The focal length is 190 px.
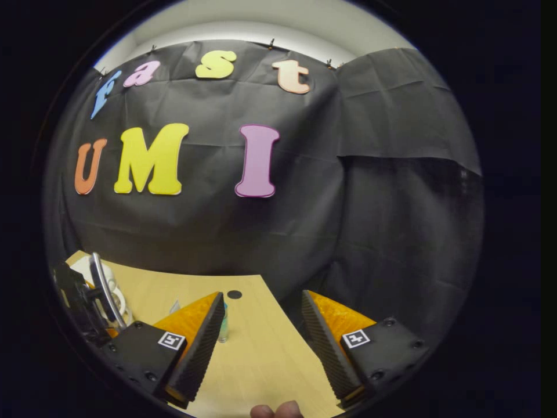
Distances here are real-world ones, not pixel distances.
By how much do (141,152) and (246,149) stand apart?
439 mm

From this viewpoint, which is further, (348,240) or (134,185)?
(348,240)

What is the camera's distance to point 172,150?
0.637 m

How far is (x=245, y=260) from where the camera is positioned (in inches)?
31.45

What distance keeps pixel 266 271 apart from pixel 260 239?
18.3 centimetres

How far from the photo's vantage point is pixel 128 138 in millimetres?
562

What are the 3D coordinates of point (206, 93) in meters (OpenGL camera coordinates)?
(-0.291, 0.583, -0.646)

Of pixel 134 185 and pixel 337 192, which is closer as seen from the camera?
pixel 134 185

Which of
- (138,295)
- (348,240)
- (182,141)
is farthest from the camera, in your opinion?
(348,240)

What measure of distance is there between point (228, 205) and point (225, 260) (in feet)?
0.879

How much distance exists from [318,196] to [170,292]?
2.614 ft

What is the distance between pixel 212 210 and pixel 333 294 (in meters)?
0.767

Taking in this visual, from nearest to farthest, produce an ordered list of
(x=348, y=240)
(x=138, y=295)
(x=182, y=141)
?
(x=138, y=295)
(x=182, y=141)
(x=348, y=240)

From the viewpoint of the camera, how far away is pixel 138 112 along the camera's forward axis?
566 mm

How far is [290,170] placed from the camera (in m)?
0.828

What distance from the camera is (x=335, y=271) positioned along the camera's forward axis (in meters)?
0.907

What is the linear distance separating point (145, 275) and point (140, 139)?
660 millimetres

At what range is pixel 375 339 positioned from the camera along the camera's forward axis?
0.188 feet

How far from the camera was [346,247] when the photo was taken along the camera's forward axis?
87.3 cm

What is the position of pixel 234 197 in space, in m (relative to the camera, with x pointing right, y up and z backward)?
(-0.174, 0.055, -0.753)

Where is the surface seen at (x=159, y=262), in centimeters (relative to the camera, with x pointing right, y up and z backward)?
(-51.1, -25.3, -67.3)

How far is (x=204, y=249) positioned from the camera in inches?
28.87
